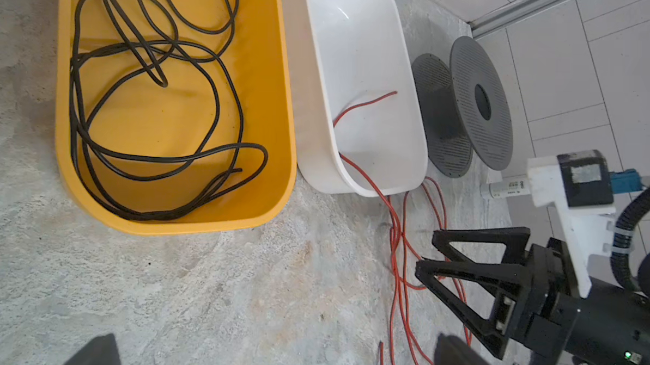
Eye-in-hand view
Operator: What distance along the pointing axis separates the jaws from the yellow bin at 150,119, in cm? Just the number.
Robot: 19.9
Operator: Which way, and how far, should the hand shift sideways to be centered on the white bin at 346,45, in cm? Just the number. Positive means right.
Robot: 9.7
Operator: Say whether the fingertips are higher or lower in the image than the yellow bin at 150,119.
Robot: Lower.
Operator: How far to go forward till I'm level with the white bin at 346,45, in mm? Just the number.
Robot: 414
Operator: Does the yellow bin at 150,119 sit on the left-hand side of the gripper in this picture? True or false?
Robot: True.
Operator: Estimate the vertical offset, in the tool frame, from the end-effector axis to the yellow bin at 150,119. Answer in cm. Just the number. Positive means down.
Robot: 2.3
